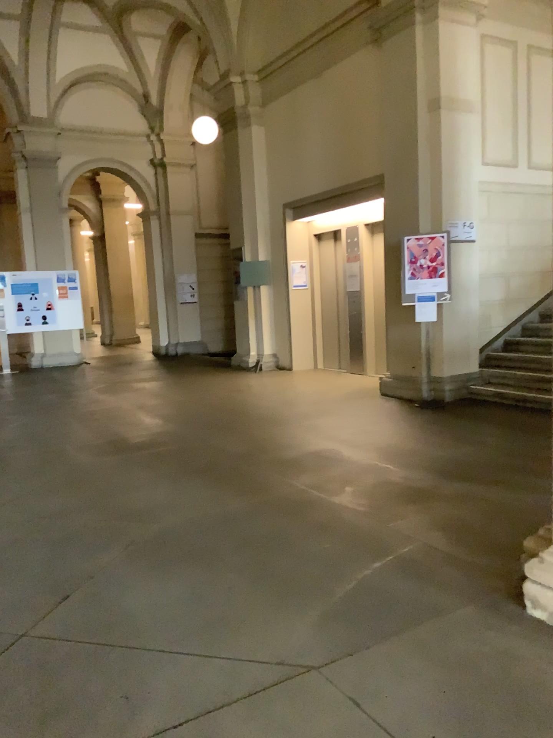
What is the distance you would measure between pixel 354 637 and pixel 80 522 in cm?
191

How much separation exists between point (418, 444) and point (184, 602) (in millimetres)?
2725

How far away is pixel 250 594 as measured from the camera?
2.59m

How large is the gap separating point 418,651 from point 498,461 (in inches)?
93.7

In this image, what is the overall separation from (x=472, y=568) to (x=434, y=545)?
28cm

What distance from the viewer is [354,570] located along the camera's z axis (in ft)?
9.04

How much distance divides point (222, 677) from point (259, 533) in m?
1.21

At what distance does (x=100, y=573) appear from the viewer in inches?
111

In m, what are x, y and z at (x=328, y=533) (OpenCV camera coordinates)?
(0.28, 0.90, 3.19)

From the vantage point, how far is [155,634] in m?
2.31

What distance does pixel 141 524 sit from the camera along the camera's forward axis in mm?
3422

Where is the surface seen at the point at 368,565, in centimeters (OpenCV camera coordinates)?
(43, 93, 280)

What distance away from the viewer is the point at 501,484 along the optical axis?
3.76 m

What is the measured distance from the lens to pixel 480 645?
213 centimetres

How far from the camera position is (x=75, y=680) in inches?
80.7

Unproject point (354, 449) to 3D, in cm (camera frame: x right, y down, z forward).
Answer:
(61, 69, 473)

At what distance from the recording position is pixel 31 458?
193 inches
